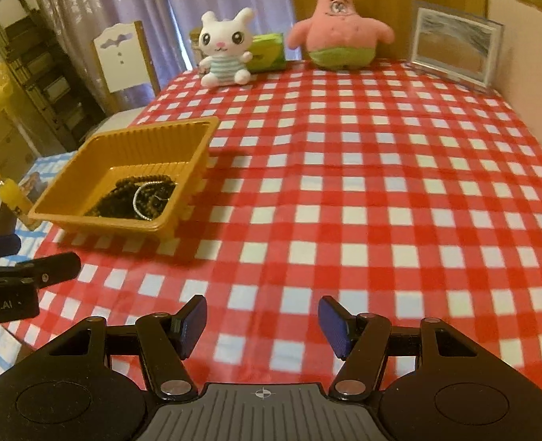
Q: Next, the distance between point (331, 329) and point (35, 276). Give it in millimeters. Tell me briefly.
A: Somewhere around 158 mm.
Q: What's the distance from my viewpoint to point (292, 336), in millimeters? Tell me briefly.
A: The camera is 251 mm from point (292, 336).
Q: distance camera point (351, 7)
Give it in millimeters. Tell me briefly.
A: Point (351, 7) sits about 530 mm away.
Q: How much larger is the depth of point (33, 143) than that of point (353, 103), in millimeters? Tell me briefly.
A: The gap is 946 mm.
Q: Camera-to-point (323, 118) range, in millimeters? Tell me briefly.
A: Maybe 487 mm.
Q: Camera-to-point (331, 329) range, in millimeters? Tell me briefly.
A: About 105 mm from the camera.
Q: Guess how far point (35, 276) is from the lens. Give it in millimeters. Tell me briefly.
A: Around 128 mm.
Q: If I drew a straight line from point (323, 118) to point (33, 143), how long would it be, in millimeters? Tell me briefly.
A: 1949 mm
